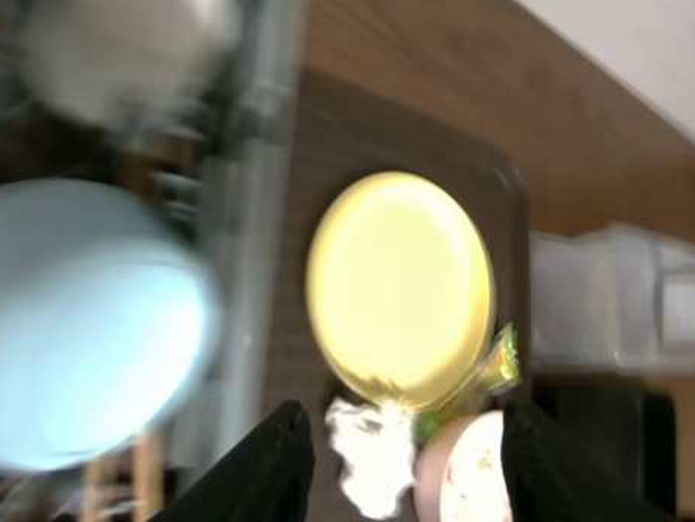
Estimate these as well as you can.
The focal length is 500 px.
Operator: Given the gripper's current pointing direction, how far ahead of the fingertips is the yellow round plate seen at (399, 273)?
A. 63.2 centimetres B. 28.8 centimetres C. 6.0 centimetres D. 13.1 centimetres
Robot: B
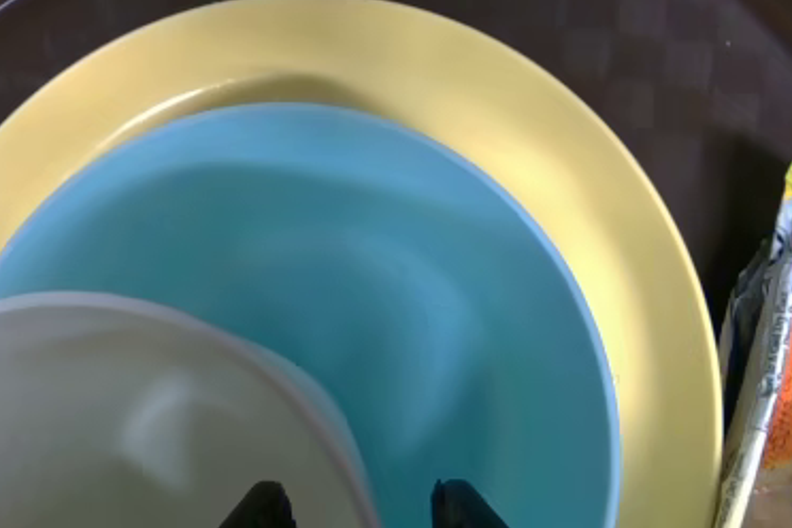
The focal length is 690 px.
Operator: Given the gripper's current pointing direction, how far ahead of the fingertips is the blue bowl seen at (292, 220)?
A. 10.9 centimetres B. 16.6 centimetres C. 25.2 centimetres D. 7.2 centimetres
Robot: D
